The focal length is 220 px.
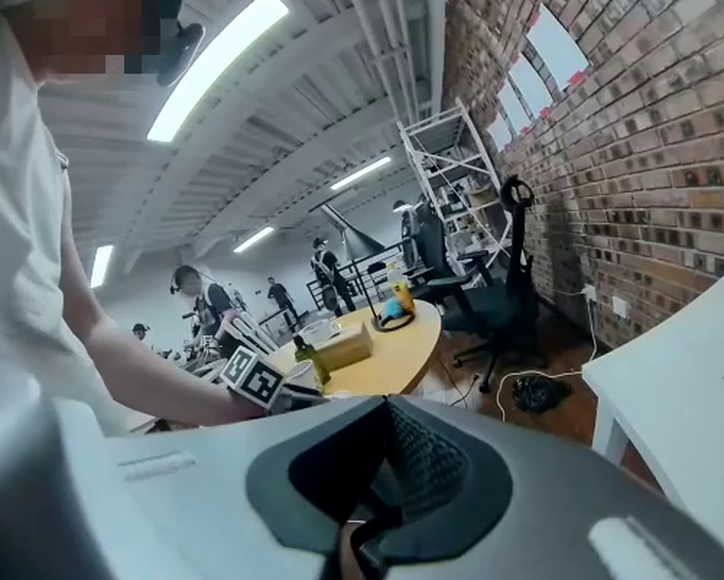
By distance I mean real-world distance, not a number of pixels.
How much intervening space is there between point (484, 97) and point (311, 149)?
2.418 m

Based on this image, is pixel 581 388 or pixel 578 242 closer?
pixel 581 388

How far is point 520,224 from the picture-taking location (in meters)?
0.938

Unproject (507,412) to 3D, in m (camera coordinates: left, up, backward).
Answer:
(-0.813, -0.710, -0.981)

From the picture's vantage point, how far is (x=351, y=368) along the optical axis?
0.670 m

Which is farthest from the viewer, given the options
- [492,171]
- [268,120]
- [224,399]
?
[268,120]

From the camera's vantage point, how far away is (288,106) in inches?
75.98

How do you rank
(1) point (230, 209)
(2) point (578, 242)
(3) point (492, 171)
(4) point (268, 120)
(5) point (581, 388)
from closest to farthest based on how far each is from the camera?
(5) point (581, 388), (2) point (578, 242), (3) point (492, 171), (4) point (268, 120), (1) point (230, 209)

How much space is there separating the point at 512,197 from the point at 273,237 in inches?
175.70

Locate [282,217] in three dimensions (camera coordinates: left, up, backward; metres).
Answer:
(1.571, 1.404, -4.102)

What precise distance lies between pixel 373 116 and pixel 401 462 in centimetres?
345.2

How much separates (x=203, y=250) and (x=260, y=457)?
4858 millimetres

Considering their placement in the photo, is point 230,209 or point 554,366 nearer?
point 554,366

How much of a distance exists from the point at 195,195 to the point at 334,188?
226.9cm

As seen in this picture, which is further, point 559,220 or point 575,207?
point 559,220

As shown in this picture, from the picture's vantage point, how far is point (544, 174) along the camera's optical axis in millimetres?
1009

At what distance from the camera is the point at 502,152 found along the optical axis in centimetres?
144.1

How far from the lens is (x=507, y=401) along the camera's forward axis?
104.8cm

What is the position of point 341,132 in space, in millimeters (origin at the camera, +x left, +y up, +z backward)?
(330, 2207, -2694)

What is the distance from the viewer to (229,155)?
224.2 centimetres

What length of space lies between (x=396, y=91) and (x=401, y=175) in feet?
6.210

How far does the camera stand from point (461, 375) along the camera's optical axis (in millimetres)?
1492

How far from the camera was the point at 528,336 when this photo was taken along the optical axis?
1.215 metres
